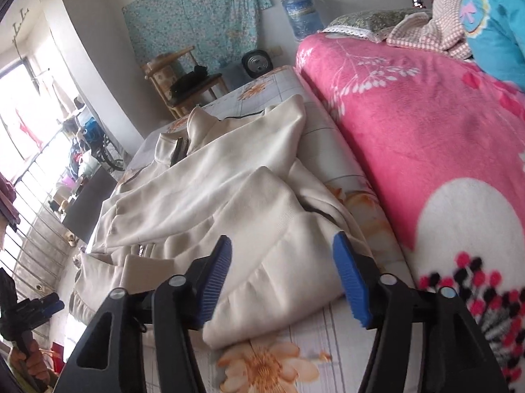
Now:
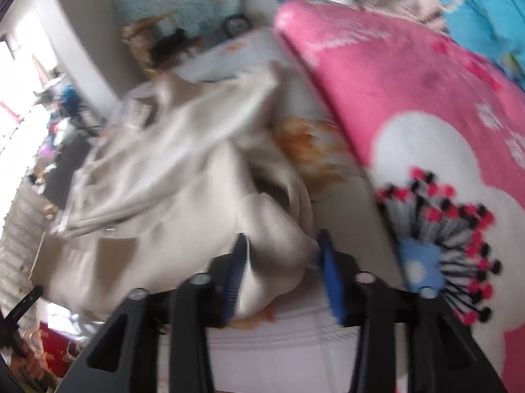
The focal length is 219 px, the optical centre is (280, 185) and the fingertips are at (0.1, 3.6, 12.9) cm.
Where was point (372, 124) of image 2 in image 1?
[415, 197]
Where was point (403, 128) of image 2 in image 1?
[448, 203]
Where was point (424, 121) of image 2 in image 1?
[470, 190]
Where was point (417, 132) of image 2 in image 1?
[464, 206]
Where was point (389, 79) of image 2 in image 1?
[426, 133]
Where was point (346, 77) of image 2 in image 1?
[379, 132]
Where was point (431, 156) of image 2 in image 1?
[478, 236]
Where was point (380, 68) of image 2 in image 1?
[415, 118]
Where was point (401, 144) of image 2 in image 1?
[447, 223]
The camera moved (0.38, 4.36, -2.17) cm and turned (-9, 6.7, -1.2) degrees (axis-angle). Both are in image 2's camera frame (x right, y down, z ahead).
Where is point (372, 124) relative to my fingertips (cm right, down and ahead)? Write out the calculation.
Match in image 1: (415, 197)
Lens distortion: too large to triangulate
Depth by eye ≈ 18.7 cm
Right of the camera ≈ 8.7 cm
Down from the camera ≈ -5.8 cm
Offset = (right, down, depth) - fingertips = (8.7, -5.8, 18.7) - (0.1, 3.6, 12.9) = (8.6, -9.4, 5.8) cm
Is that point where the fingertips would close? no
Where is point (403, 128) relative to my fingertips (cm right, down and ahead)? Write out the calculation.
Match in image 1: (448, 203)
Lens distortion: too large to triangulate
Depth by eye ≈ 16.4 cm
Right of the camera ≈ 10.6 cm
Down from the camera ≈ -4.9 cm
Offset = (right, down, depth) - fingertips = (10.6, -4.9, 16.4) - (0.1, 3.6, 12.9) = (10.5, -8.5, 3.5) cm
Is that point where the fingertips would close? no
